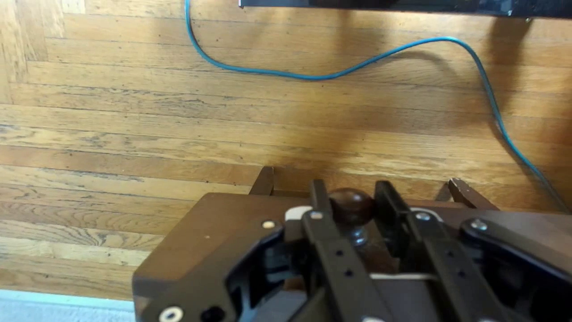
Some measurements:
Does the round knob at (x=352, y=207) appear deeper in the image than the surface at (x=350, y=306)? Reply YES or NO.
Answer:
YES.
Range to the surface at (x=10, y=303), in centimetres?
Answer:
Approx. 96.5 centimetres.
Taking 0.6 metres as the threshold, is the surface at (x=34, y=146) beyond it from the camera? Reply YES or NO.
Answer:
YES.
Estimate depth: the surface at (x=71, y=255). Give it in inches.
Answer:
Approx. 36.0 inches.
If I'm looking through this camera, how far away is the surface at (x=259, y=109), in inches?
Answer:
Approx. 29.6 inches.
